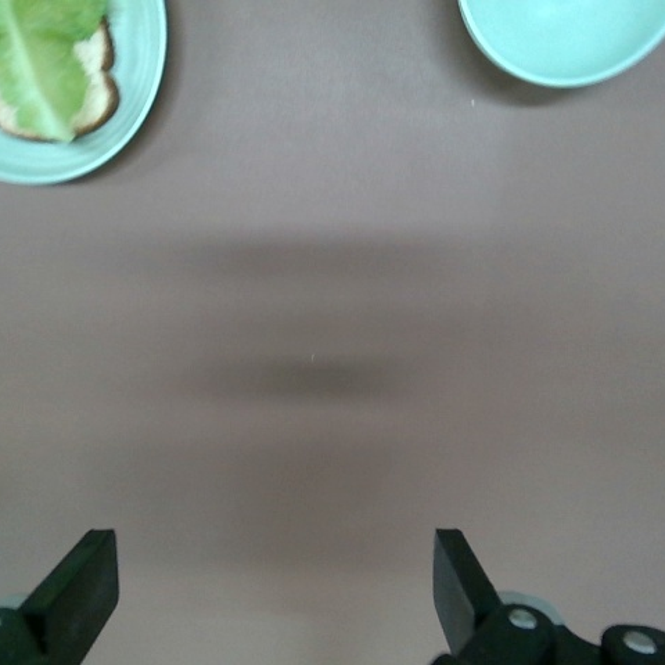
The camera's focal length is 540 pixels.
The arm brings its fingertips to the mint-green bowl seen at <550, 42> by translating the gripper 16 cm right, 23 cm up and 20 cm forward.
